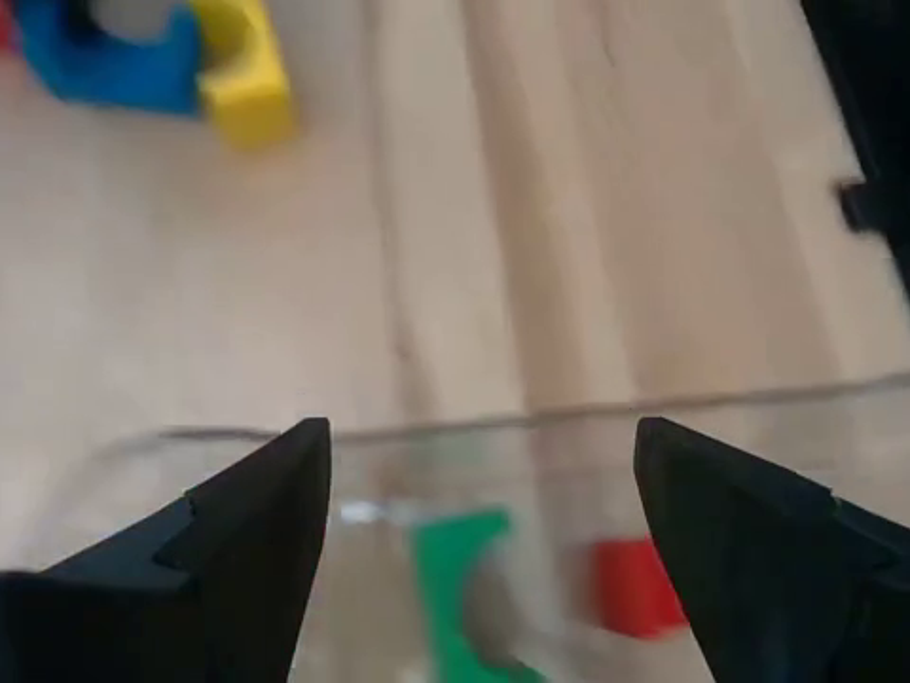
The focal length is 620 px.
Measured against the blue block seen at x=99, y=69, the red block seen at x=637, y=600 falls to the right in the image.
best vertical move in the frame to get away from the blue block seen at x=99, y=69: down
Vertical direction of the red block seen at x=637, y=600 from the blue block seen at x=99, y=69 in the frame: down
